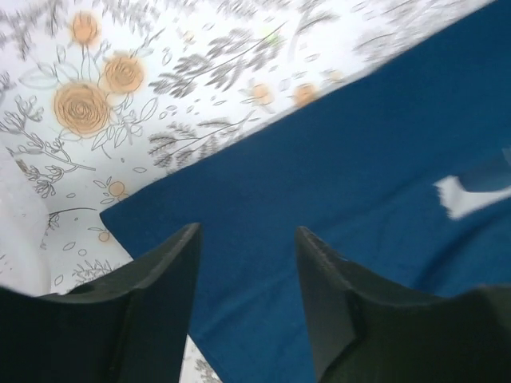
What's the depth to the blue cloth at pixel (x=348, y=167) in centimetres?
27.3cm

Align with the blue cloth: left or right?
Right

